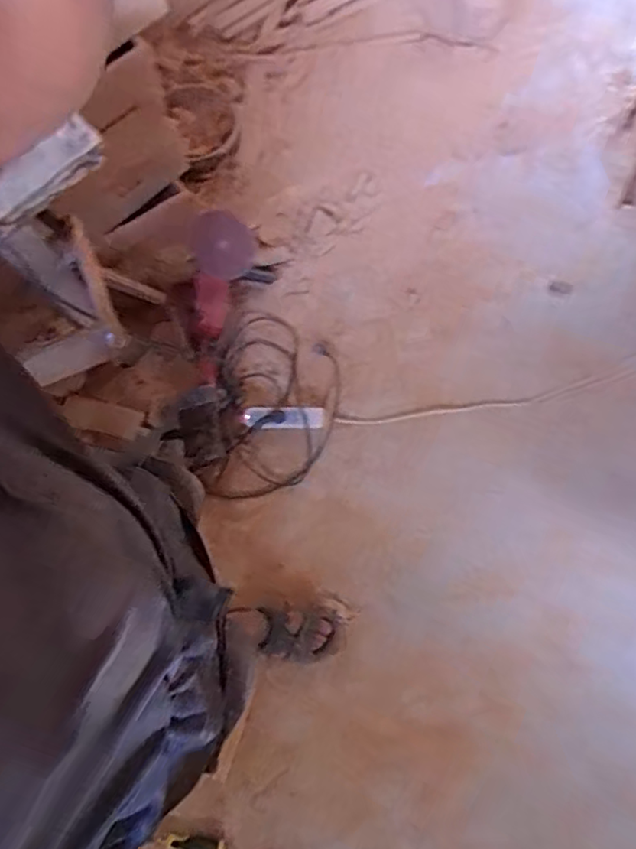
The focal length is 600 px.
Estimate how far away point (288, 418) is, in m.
1.527
